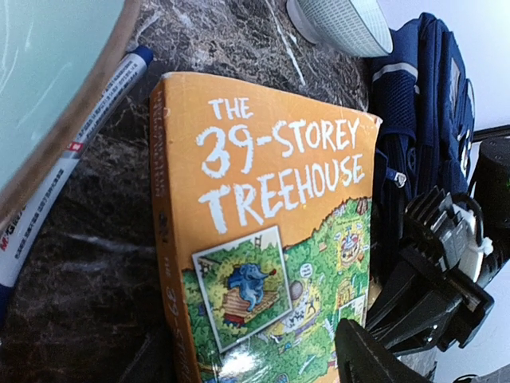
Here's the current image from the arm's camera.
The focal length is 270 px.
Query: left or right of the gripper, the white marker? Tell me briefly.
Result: The answer is left.
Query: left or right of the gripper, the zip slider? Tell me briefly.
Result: The answer is right.
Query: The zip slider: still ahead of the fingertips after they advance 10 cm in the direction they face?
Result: Yes
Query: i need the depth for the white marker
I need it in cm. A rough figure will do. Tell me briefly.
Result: Estimated at 6 cm.
